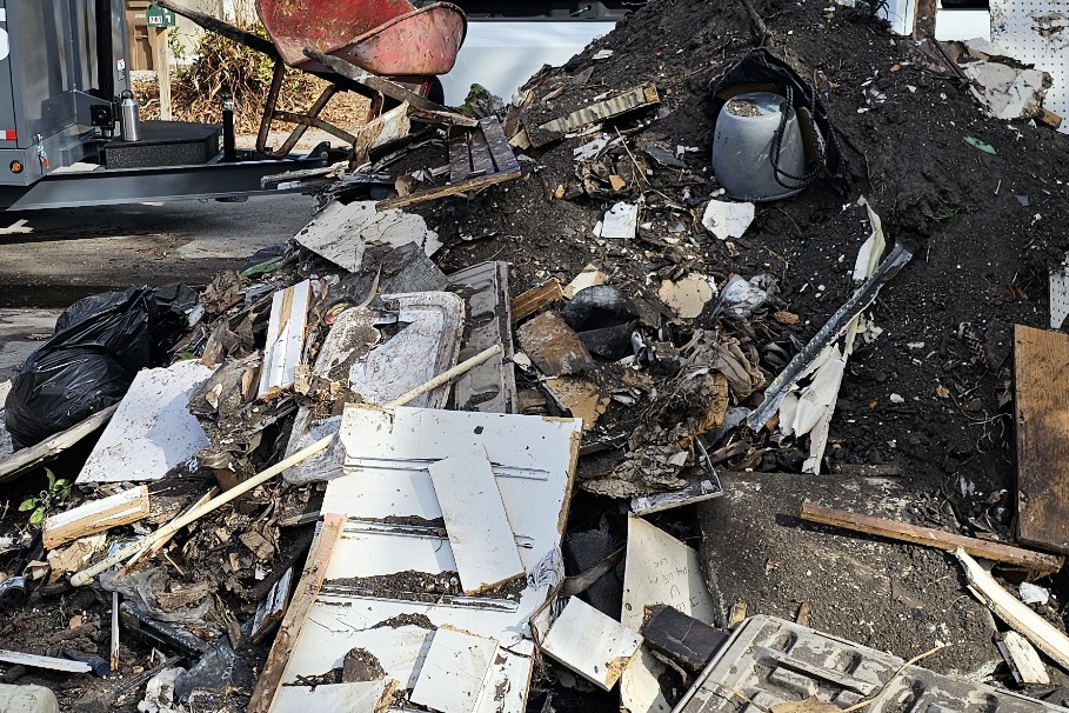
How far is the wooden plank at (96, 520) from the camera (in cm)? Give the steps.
Endpoints: (42, 535), (149, 499)
Actual size ≈ 40.0 cm
Size in pixels = √((149 − 42)² + (535 − 499)²) = 113 px
Focal length ≈ 1450 px
Depth = focal length × actual size ÷ size in pixels = 1450 × 40.0 ÷ 113 = 513.3 cm
